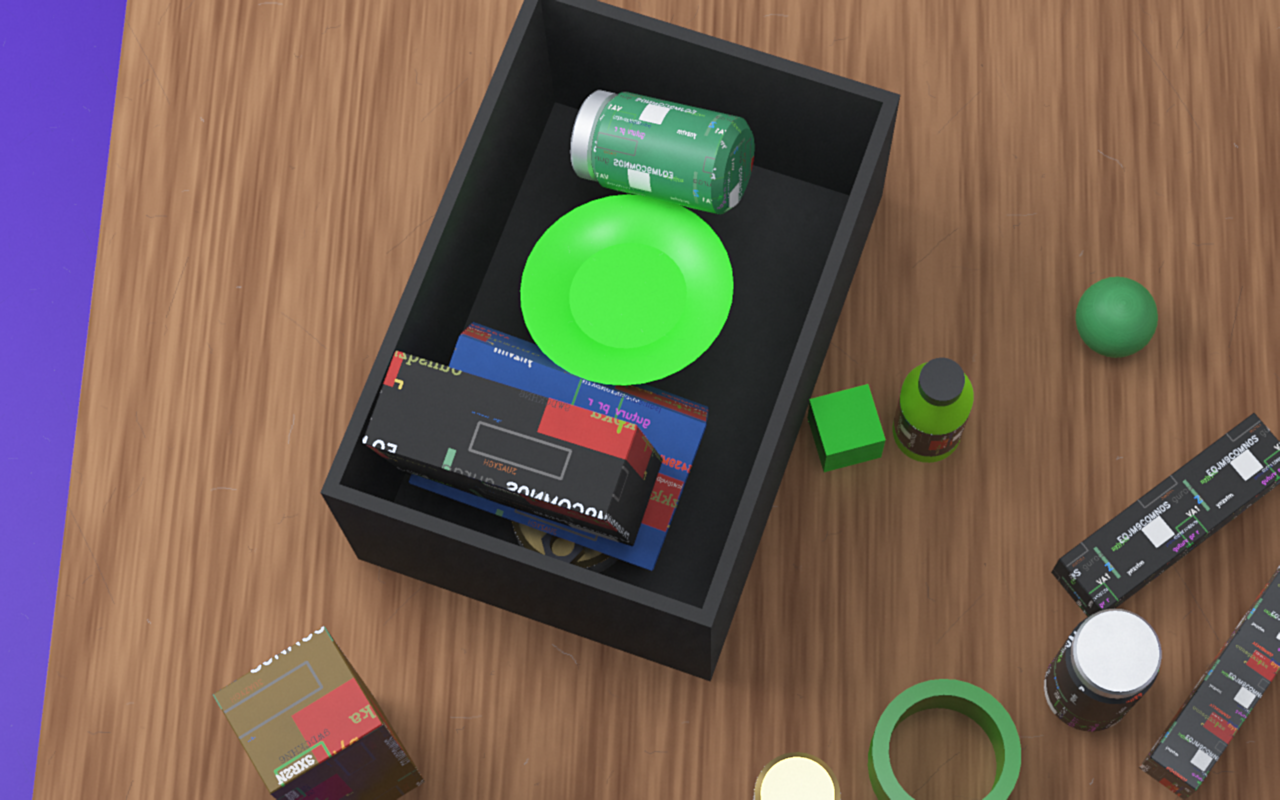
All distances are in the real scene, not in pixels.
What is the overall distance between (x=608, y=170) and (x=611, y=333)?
0.353ft

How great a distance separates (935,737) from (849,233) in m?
0.349

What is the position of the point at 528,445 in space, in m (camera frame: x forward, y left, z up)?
(1.435, 0.068, -0.028)

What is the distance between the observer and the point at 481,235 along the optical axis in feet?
5.403

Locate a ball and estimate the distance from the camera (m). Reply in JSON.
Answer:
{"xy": [1116, 317], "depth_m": 1.624}

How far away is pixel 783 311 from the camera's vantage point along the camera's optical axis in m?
1.686

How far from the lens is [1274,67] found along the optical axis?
5.704 feet

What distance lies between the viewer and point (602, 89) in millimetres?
1691

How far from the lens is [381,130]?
174.2 cm

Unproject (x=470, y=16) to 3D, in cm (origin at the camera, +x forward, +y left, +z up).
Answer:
(176.9, 12.7, 28.8)

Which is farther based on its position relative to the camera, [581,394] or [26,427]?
[26,427]

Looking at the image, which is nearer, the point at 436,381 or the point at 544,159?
the point at 436,381

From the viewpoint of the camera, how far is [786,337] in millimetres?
1680

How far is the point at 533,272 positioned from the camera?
1563 millimetres

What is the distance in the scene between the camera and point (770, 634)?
161.7cm

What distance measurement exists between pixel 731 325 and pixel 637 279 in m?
0.140

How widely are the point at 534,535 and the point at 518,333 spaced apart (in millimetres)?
163

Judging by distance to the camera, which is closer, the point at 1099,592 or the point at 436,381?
the point at 436,381
